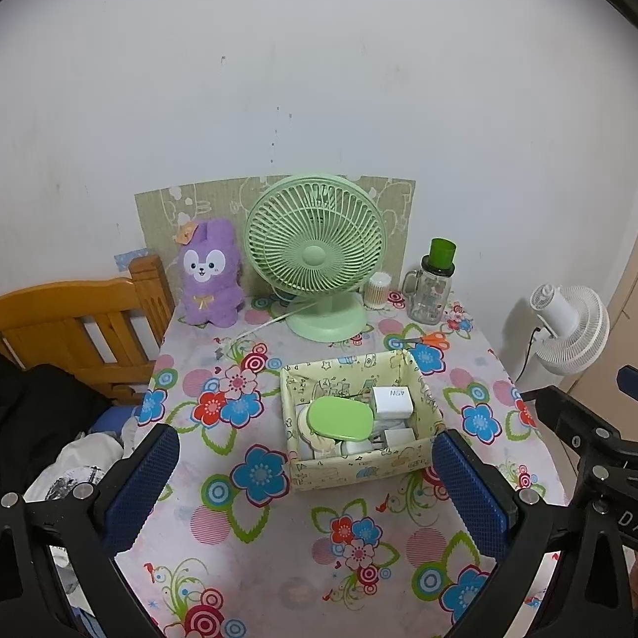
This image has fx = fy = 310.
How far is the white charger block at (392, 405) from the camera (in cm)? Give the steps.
True size: about 5.0 cm
Edges: (392, 386), (392, 420)
Apparent size = 420 - 386 = 34 px
Distance = focal length * true size / apparent size = 310 * 5.0 / 34 = 45.6 cm
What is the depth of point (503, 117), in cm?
43.8
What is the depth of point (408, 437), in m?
0.406
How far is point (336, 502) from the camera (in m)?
0.371
